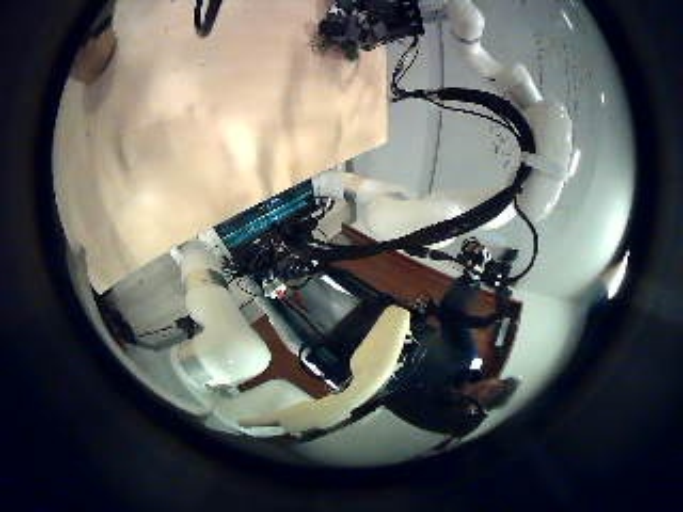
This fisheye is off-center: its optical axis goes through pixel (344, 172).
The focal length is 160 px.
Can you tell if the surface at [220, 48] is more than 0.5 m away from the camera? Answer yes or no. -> no
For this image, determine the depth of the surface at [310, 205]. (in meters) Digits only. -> 0.548
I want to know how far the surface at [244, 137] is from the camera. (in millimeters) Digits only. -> 299
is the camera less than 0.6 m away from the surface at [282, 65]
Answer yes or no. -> yes
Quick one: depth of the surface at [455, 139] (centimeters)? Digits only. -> 87.0
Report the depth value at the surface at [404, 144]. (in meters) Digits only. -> 1.141
